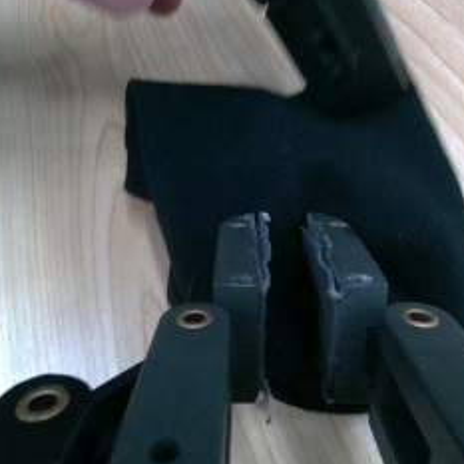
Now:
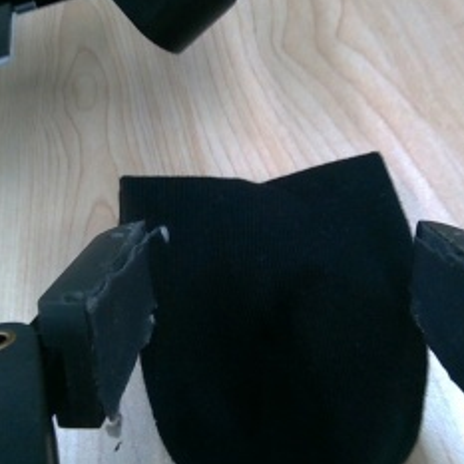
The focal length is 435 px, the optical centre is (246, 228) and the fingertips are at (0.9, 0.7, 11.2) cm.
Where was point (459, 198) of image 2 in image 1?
out of view
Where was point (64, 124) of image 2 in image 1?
[57, 49]
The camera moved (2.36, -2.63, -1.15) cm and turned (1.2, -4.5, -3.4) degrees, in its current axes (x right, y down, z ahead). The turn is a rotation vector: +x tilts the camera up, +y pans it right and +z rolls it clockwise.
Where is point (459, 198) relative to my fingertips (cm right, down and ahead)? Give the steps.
Same point in image 1: out of view, so can't triangulate
Estimated depth ~ 14.9 cm
Right of the camera = (x - centre x) * depth / focal length = (459 - 246) * 14.9 / 435 = 7.3 cm
Down from the camera = (y - centre y) * depth / focal length = (198 - 228) * 14.9 / 435 = -1.0 cm
From the fingertips = (right, down, depth) - fingertips = (7.3, -1.0, 14.9) - (0.9, 0.7, 11.2) = (6.4, -1.7, 3.7) cm
If I closed now, would that point be between the fingertips? no
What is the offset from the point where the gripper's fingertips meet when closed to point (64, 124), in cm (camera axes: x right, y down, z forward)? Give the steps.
Same point in image 1: (57, 49)
Lens distortion: small
Without the rotation = (57, 49) rotated by (-1.2, 4.5, 3.4) degrees = (108, 55)
Shift in y = 55 - 124 = -69 px
Pixels from centre = 55 - 228 = -173 px
Depth = (focal length * move down - pixels from centre * move ahead) / shift = (435 * (-2.63) - (-173) * (-1.15)) / (-69) = (-1144.05 - 198.95) / (-69) = -1343 / (-69) = 19.5 cm
Right of the camera = (x - centre x) * depth / focal length = (64 - 246) * 19.5 / 435 = -8.2 cm
Down from the camera = (y - centre y) * depth / focal length = (124 - 228) * 19.5 / 435 = -4.7 cm
From the fingertips = (right, down, depth) - fingertips = (-8.2, -4.7, 19.5) - (0.9, 0.7, 11.2) = (-9.1, -5.4, 8.3) cm
If I closed now, would that point be between the fingertips? no
